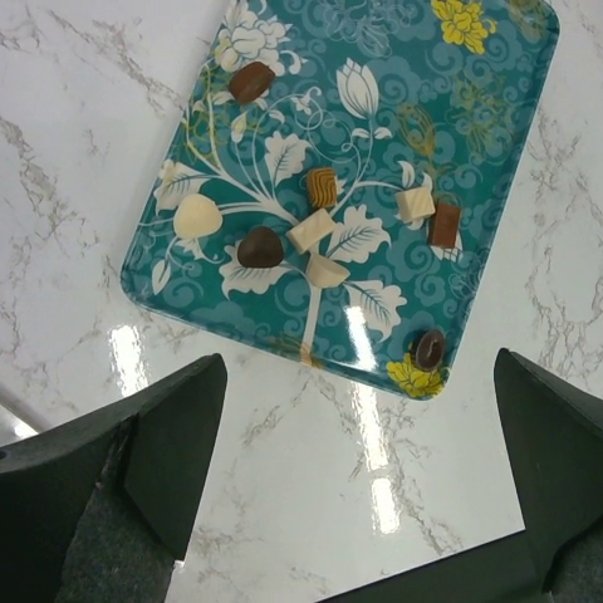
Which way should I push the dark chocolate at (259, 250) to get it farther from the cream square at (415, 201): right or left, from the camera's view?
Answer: left
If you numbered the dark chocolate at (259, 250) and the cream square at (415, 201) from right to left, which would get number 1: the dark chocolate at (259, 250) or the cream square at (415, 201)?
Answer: the cream square
